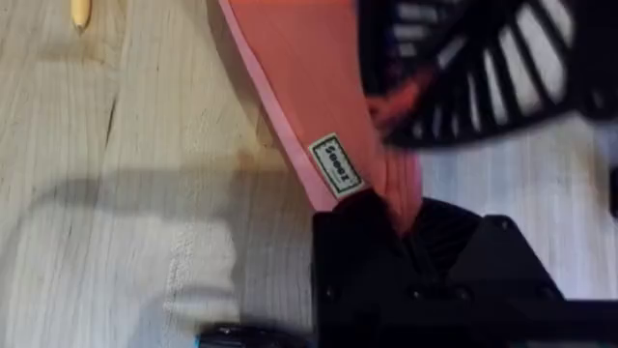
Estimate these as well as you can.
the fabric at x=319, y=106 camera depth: 19 cm
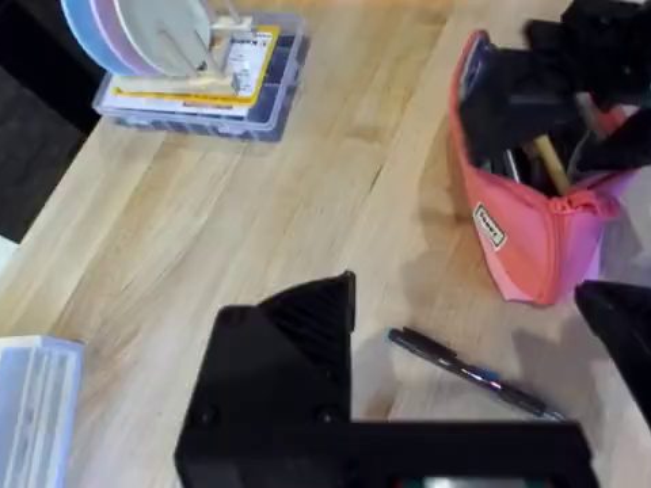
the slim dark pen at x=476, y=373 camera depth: 37 cm
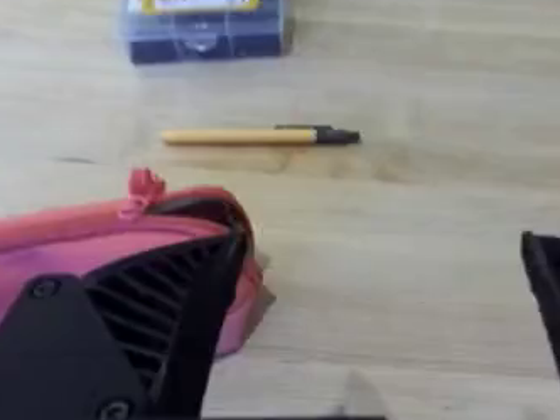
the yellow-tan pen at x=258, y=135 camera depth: 46 cm
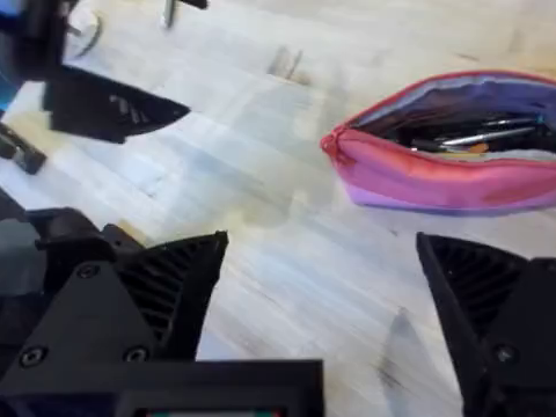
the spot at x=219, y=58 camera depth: 64 cm
